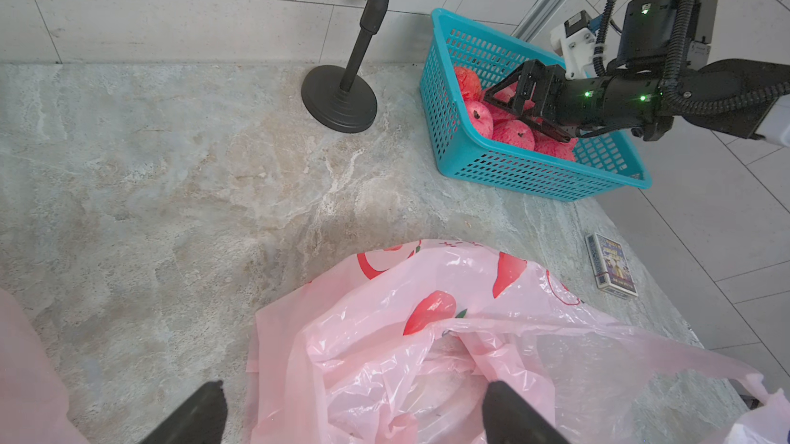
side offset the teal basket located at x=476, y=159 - right: 6 in
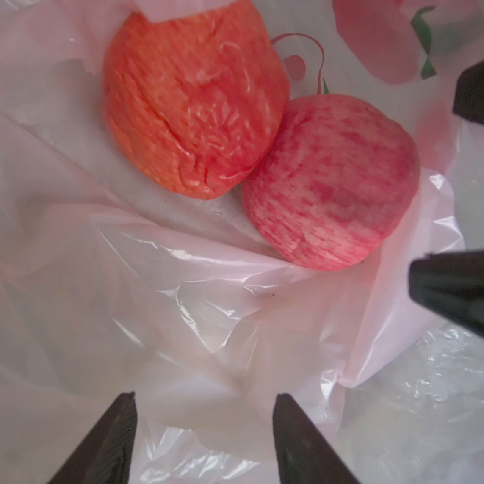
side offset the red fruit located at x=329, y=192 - right: 2 in
